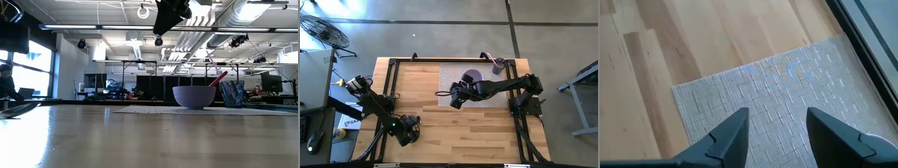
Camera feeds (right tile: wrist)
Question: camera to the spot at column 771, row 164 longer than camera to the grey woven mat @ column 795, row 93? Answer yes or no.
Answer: no

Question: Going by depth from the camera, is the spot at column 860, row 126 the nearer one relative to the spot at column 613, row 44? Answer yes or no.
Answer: no

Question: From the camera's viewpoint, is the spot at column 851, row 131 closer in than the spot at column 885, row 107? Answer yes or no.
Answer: yes

